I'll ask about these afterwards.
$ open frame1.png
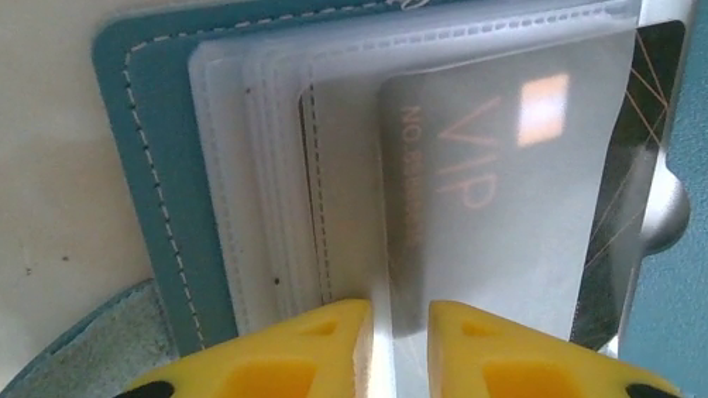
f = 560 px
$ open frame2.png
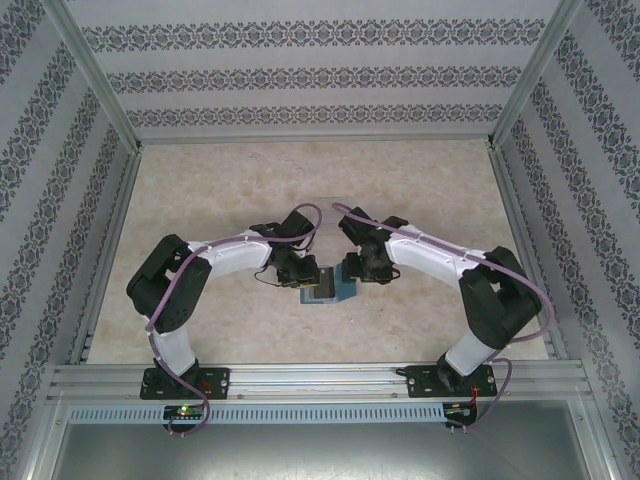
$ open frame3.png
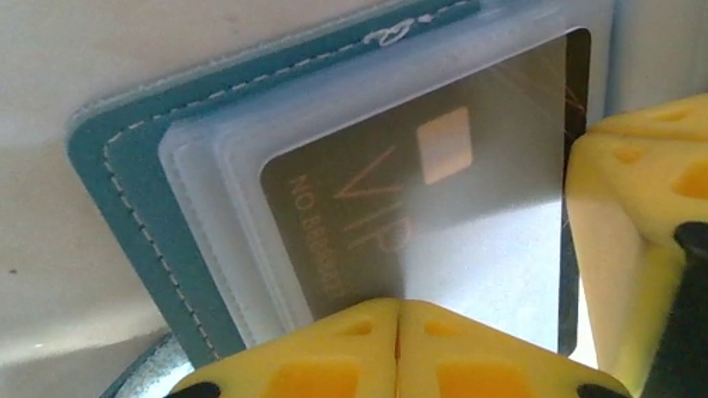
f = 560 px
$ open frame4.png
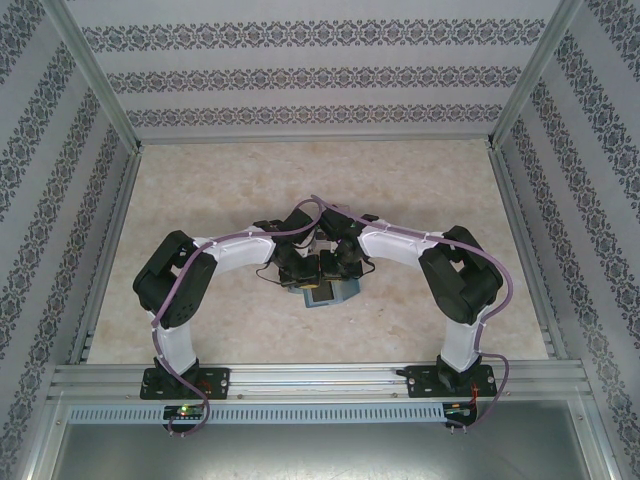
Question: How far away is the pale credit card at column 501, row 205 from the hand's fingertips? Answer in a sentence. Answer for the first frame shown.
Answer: The pale credit card at column 501, row 205 is located 3 cm from the end effector's fingertips.

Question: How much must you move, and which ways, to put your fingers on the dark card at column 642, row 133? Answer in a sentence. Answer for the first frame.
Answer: The displacement from the fingertips to the dark card at column 642, row 133 in the end-effector frame is 4 cm to the right, 3 cm up and 2 cm forward.

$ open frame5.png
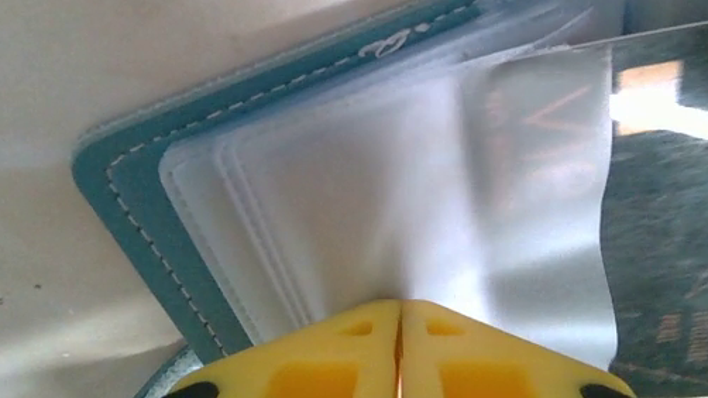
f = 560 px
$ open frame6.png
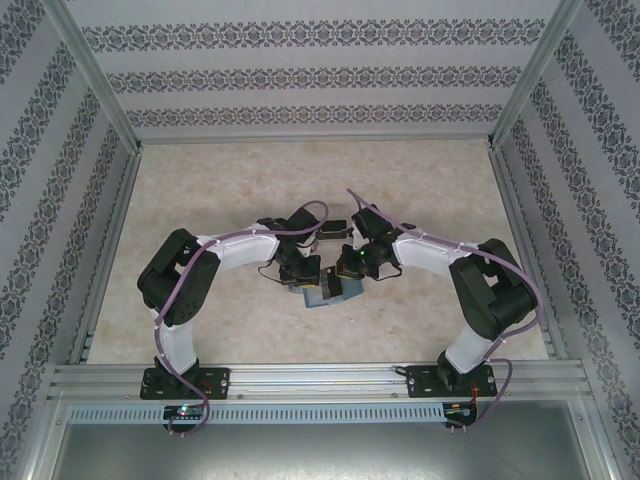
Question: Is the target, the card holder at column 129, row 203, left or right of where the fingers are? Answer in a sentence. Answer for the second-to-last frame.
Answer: Aligning the TCP with the card holder at column 129, row 203 requires a shift to the left.

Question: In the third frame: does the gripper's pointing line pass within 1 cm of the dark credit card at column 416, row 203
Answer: No

